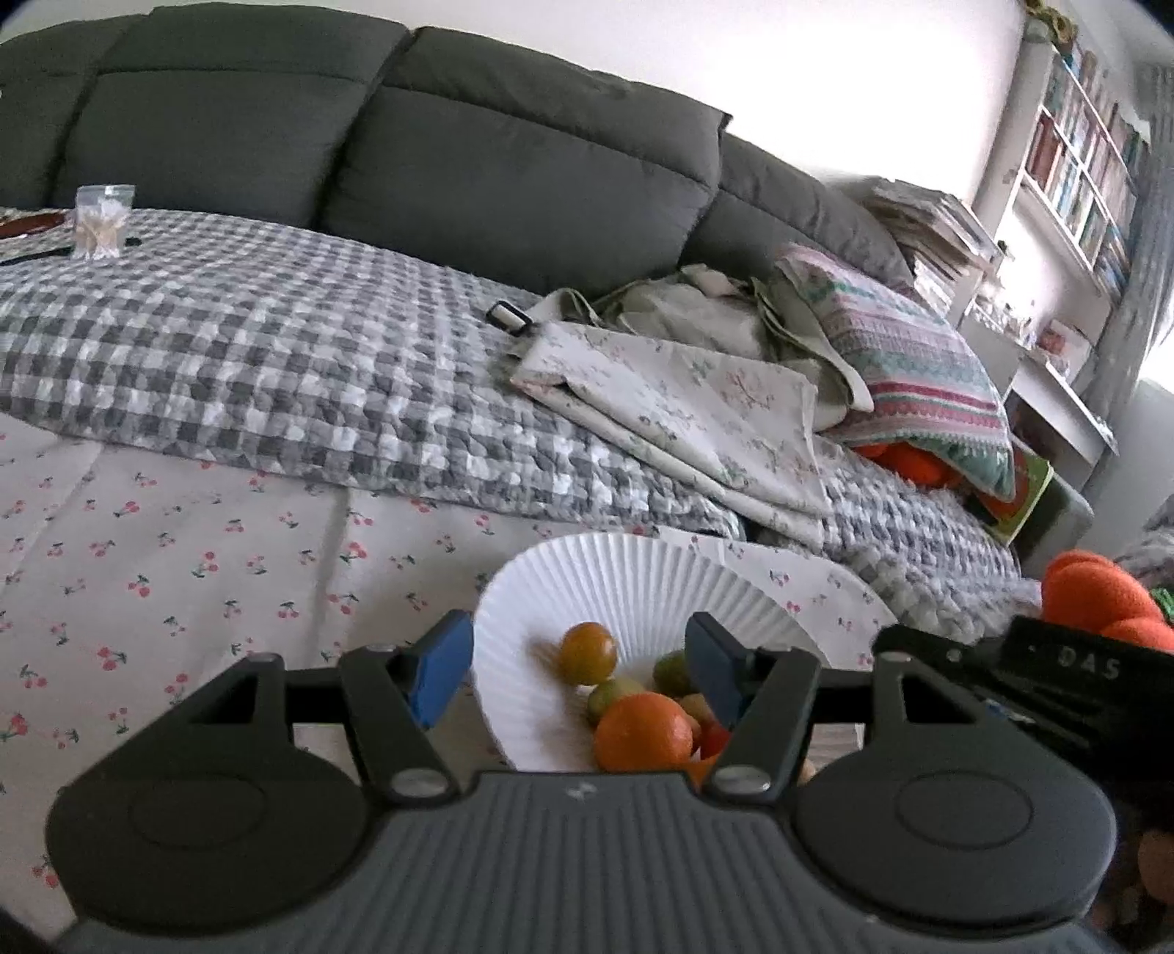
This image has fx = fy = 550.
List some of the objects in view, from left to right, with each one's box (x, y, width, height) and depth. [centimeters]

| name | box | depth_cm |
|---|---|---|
| gray sofa | [0, 4, 911, 290] | 73.6 |
| white paper plate | [472, 534, 354, 237] | 32.9 |
| floral folded cloth | [511, 321, 320, 231] | 53.6 |
| beige bag | [526, 265, 347, 167] | 69.6 |
| orange fruit | [557, 622, 60, 63] | 26.3 |
| green fruit | [587, 677, 59, 50] | 25.3 |
| orange fruit | [594, 692, 99, 80] | 21.1 |
| green fruit | [654, 650, 42, 48] | 28.1 |
| striped pillow | [776, 244, 238, 256] | 58.3 |
| stack of papers | [863, 180, 139, 137] | 92.8 |

